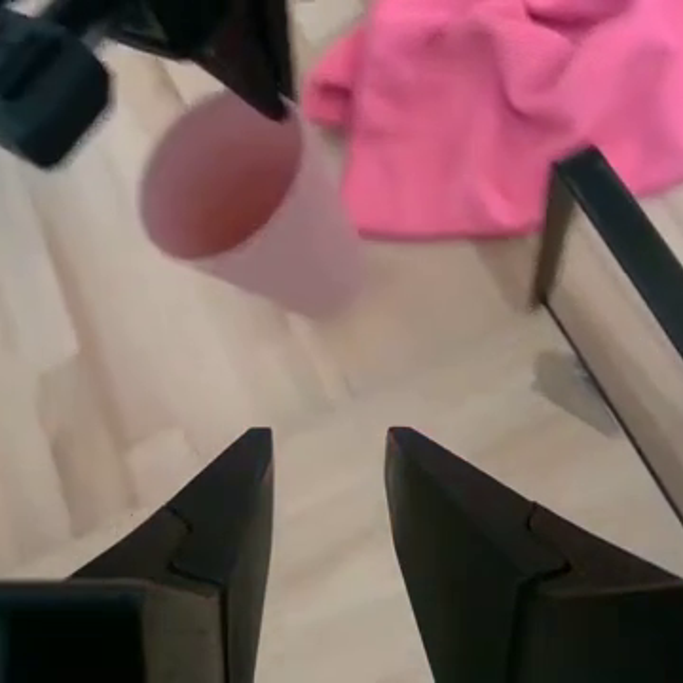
If I wanted my jaws lined up with the pink cloth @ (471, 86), how far would I slide sideways? (Unit: millimetres)

right 98 mm

How far is the pink cloth displaced vertically from the end effector's aim, in the end effector frame? (Unit: millimetres)

up 72 mm

What is the remaining forward travel for the fingers to reach the pink cloth? (Unit: millimetres)

around 284 mm

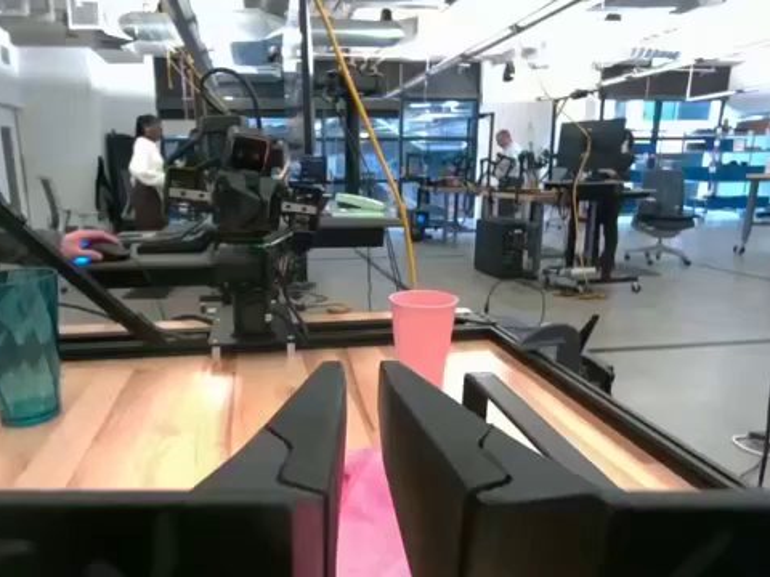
If I wanted my jaws lined up with the pink cloth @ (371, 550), how far would I slide sideways? (Unit: millimetres)

right 26 mm

How far is the pink cloth displaced vertically from the end effector's aim, in the end effector frame? (Unit: millimetres)

down 239 mm

What is the remaining forward travel for the fingers to reach the pink cloth? (Unit: millimetres)

around 179 mm

